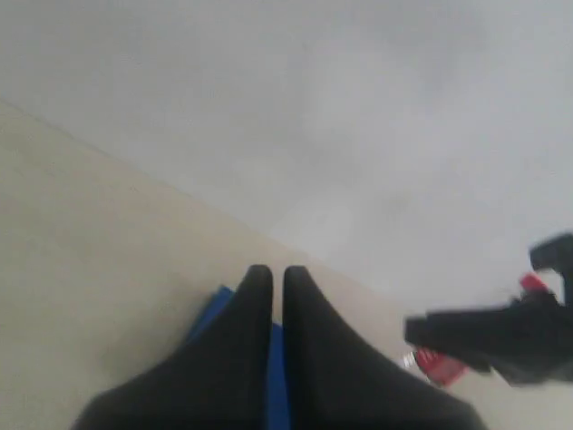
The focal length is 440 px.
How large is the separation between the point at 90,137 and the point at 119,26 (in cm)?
14.8

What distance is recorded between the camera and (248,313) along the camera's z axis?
0.089 m

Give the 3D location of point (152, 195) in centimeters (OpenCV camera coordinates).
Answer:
(-17.2, -2.5, 57.4)

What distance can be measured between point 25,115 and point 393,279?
0.593 m

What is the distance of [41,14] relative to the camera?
0.480m

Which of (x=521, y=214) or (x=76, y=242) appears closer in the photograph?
(x=76, y=242)

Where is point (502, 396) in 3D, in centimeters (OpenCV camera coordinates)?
(35.9, 30.1, 76.5)

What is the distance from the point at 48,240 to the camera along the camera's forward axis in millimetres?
405

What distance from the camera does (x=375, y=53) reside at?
20.38 inches

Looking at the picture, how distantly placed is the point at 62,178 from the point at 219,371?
0.486 m

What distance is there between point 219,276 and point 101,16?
0.320 meters

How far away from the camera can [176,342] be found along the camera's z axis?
1.327 feet

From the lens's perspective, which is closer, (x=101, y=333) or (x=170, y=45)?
(x=101, y=333)

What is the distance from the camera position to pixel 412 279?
77.3 cm

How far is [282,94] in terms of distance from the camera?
57.3 centimetres

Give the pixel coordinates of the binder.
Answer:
(210, 314)

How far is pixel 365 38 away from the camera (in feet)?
1.655

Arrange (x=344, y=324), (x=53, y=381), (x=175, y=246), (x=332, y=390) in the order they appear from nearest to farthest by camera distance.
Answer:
(x=332, y=390) < (x=344, y=324) < (x=53, y=381) < (x=175, y=246)
